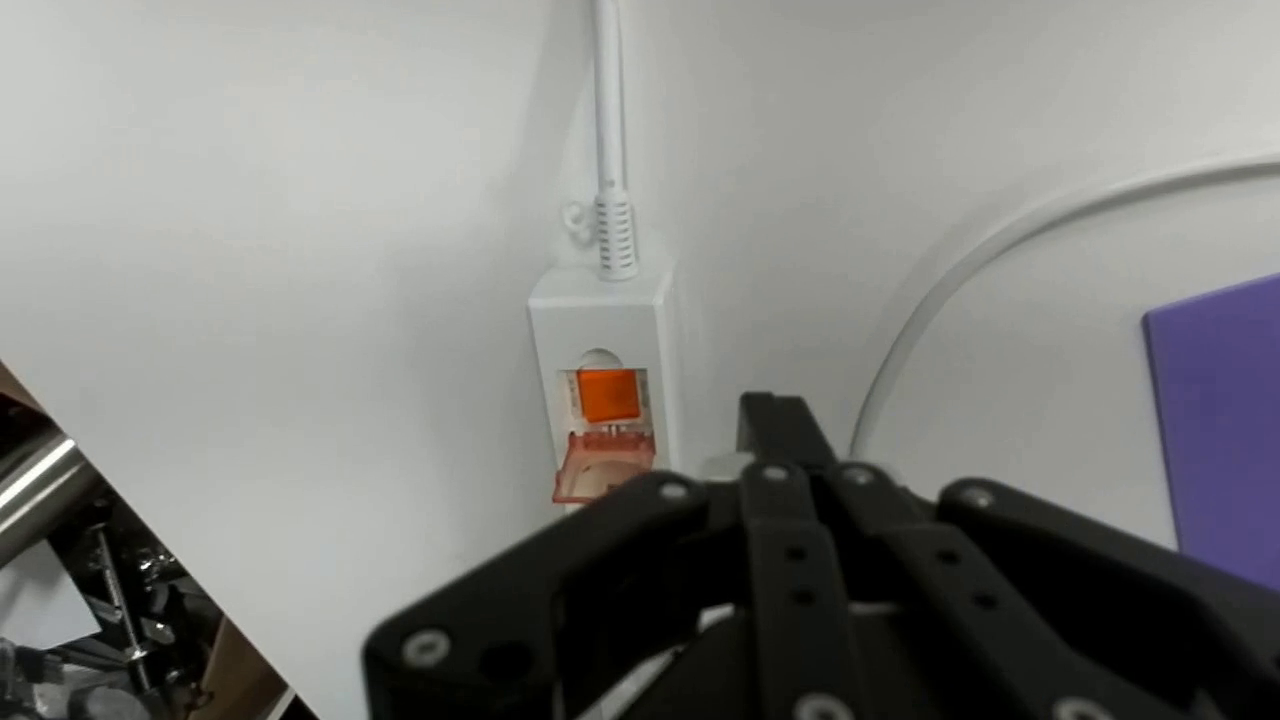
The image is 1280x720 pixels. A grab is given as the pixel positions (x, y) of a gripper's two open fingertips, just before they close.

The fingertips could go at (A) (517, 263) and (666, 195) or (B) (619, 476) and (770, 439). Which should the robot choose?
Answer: A

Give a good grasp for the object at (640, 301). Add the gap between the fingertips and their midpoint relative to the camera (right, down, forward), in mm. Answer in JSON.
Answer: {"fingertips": [[521, 276], [704, 265]], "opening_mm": 68, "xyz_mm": [-12, -34, 267]}

